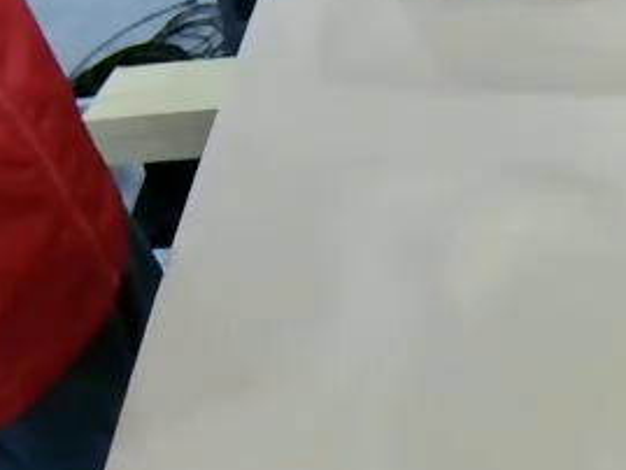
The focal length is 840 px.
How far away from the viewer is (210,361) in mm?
536

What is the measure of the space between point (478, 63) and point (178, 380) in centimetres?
33.5

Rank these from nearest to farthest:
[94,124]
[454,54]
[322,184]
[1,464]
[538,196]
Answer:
[538,196] < [322,184] < [454,54] < [1,464] < [94,124]

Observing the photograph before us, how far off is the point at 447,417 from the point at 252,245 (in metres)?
0.189

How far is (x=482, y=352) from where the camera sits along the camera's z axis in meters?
0.500

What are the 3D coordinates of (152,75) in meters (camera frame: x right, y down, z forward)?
(-0.349, -0.347, 1.797)

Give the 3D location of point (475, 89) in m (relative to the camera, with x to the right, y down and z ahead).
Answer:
(0.122, -0.113, 0.634)

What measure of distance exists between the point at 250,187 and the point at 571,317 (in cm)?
25.1

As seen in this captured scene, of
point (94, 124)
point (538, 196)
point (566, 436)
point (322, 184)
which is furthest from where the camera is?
point (94, 124)

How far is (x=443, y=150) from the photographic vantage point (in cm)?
60.3

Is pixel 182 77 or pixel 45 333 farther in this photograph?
pixel 182 77

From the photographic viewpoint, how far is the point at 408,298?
1.752 ft

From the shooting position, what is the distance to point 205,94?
5.642ft

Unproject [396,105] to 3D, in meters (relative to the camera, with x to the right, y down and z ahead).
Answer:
(0.063, -0.099, 0.640)

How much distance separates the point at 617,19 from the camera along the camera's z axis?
25.78 inches

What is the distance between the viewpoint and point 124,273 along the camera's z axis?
80.4 centimetres

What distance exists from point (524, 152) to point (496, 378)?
180mm

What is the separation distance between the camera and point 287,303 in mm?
552

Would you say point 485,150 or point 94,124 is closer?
point 485,150

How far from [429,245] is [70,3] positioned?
2.191 m

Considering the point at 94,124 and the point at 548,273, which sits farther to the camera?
the point at 94,124

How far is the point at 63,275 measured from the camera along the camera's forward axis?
69.5 centimetres

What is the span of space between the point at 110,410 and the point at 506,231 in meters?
0.463
